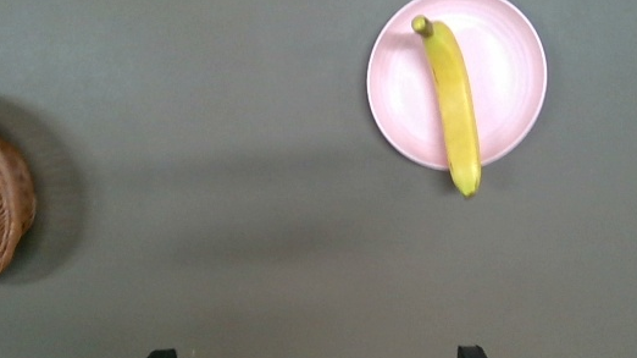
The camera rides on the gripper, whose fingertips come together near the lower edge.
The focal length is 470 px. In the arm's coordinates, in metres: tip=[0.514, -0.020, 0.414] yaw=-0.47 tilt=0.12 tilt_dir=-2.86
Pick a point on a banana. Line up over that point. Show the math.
Banana: at (446, 58)
Where the gripper would land: (366, 164)
Error right in the picture ~ 0.089 m
Error up in the picture ~ 0.123 m
Picture right, in the arm's axes = (cos(yaw), sin(yaw)) = (cos(-0.47), sin(-0.47)) = (0.892, -0.453)
Picture up, in the arm's axes = (-sin(yaw), cos(yaw)) = (0.453, 0.892)
Move = error right * picture right + error up * picture up = 0.089 * (0.892, -0.453) + 0.123 * (0.453, 0.892) = (0.135, 0.069) m
New position = tip + move = (0.514, -0.020) + (0.135, 0.069) = (0.649, 0.049) m
Distance to move = sqrt(0.135**2 + 0.069**2) = 0.152 m
Lined up before moving (within 0.02 m)? 0.152 >= 0.02, so no
